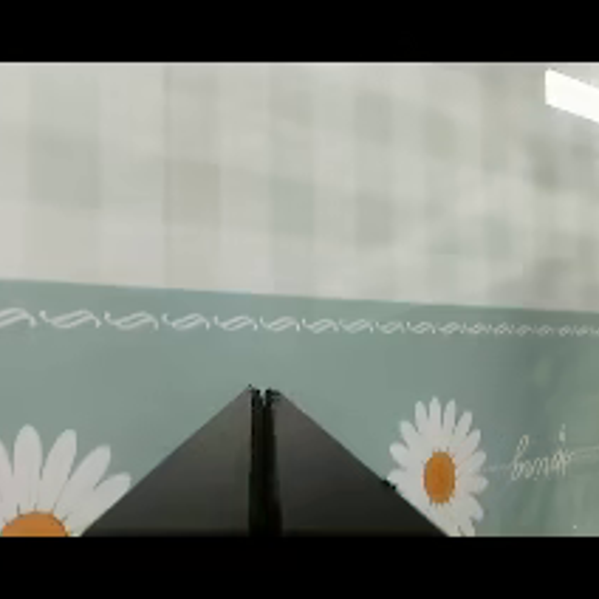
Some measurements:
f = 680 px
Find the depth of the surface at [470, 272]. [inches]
Roughly 23 inches

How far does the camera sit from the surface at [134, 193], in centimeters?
Roughly 38 centimeters

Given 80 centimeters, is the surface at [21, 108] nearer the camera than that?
Yep

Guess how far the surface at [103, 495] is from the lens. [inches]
Roughly 14 inches

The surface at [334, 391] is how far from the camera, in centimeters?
Roughly 46 centimeters

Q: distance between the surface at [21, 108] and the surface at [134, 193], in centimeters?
Roughly 7 centimeters

